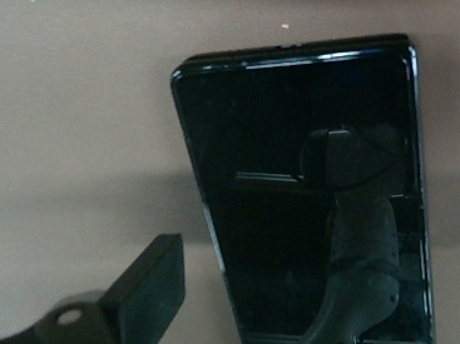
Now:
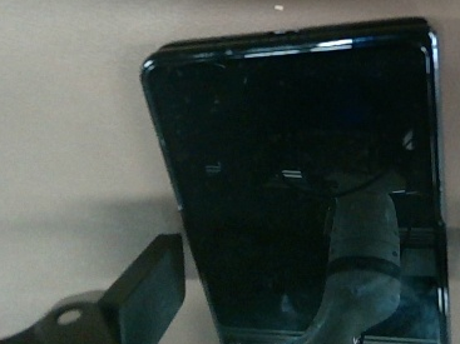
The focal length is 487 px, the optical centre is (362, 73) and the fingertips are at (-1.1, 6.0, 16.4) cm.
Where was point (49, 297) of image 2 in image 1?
[78, 264]
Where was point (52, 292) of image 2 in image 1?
[81, 260]
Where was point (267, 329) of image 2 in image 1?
[274, 308]
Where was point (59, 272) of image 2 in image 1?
[88, 242]
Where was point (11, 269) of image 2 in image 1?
[44, 240]
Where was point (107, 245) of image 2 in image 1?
[133, 218]
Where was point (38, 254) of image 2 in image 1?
[70, 226]
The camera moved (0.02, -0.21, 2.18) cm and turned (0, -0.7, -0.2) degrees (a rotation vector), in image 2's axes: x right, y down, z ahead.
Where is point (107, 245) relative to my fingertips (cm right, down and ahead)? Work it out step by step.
Same point in image 1: (133, 218)
Lens distortion: small
Without the rotation = (133, 218) rotated by (0, 0.7, 0.2) degrees = (140, 216)
Shift in x = 140 - 107 = 33 px
Pixels from centre = 140 - 362 = -222 px
Depth = (focal length * move right - pixels from centre * move ahead) / shift = (487 * 0.02 - (-222) * 2.18) / 33 = (9.74 - (-483.96)) / 33 = 493.7 / 33 = 15.0 cm
Right of the camera ~ -8.0 cm
Down from the camera ~ 5.4 cm
Offset = (right, down, depth) - fingertips = (-8.0, 5.4, 15.0) - (-1.1, 6.0, 16.4) = (-6.9, -0.6, -1.4) cm
Is that point where the fingertips would close? no
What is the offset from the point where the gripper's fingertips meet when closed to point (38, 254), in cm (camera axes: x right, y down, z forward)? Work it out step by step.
Same point in image 1: (70, 226)
Lens distortion: small
Without the rotation = (70, 226) rotated by (0, 0.7, 0.2) degrees = (78, 224)
Shift in x = 78 - 38 = 40 px
Pixels from centre = 78 - 362 = -284 px
Depth = (focal length * move right - pixels from centre * move ahead) / shift = (487 * 0.02 - (-284) * 2.18) / 40 = (9.74 - (-619.12)) / 40 = 628.86 / 40 = 15.7 cm
Right of the camera ~ -10.6 cm
Down from the camera ~ 5.9 cm
Offset = (right, down, depth) - fingertips = (-10.6, 5.9, 15.7) - (-1.1, 6.0, 16.4) = (-9.5, -0.1, -0.7) cm
Is that point where the fingertips would close? no
